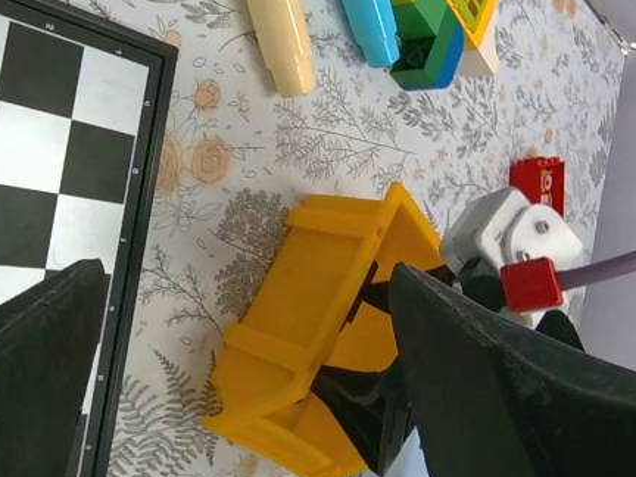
**Measure the straight-line distance from the spot at pixel [56, 437] to the spot at pixel [488, 9]. Give it in cm.**
49.9 cm.

**Is the spot at pixel [56, 437] less than 5.8 cm out from the lens?**
No.

**Is the gap between the camera and the spot at pixel [429, 190] smaller than 31 cm?**
No.

